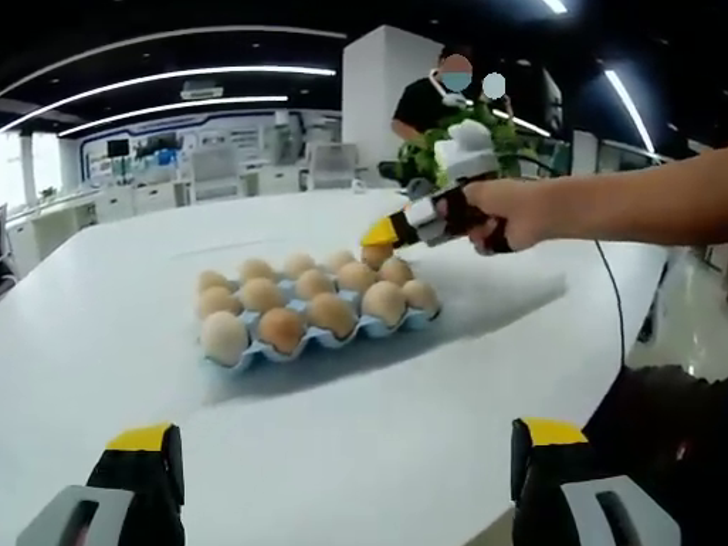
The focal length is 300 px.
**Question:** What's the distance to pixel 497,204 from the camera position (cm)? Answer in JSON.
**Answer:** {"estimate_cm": 28.6}

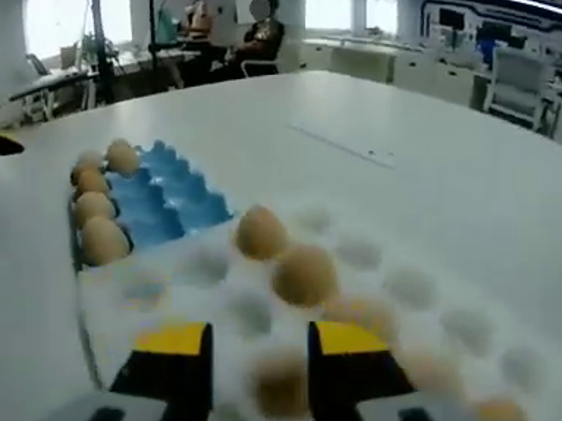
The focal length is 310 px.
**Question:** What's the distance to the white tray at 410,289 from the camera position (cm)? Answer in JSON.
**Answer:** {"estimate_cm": 20.2}

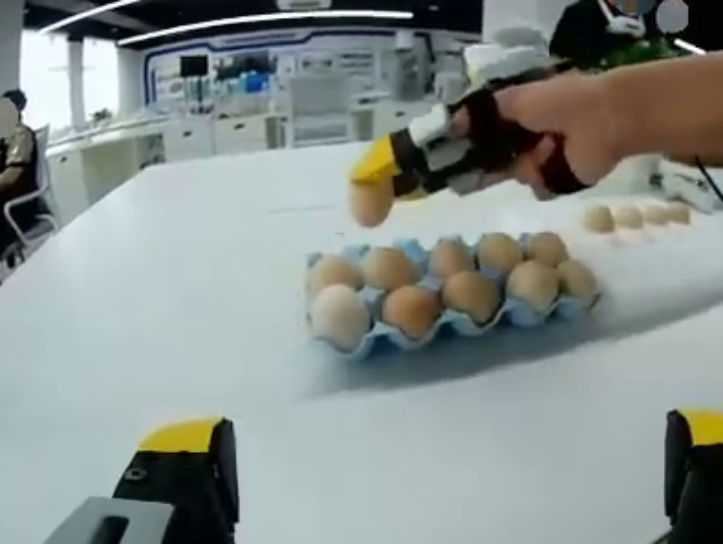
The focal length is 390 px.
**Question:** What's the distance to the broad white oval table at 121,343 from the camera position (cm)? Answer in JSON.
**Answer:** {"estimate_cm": 30.6}

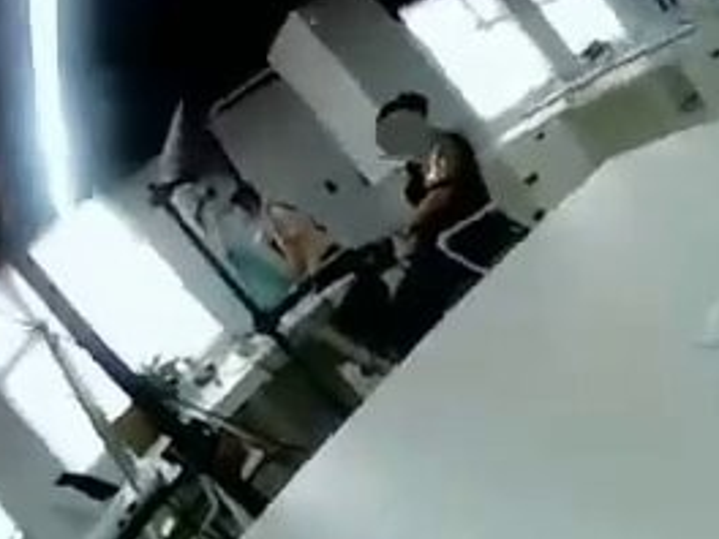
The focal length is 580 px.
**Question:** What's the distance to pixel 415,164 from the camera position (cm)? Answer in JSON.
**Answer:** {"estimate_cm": 233.2}

